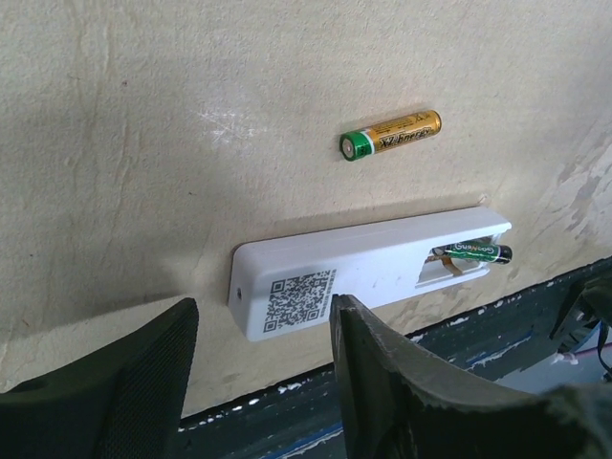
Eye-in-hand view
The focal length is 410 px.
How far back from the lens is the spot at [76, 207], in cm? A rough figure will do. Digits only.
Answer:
12
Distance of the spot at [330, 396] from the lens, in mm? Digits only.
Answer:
254
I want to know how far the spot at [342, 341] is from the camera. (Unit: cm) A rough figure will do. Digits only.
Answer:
13
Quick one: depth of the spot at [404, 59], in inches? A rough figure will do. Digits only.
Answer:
6
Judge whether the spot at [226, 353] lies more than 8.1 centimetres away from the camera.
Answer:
yes
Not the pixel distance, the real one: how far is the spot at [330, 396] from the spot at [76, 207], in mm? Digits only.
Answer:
193
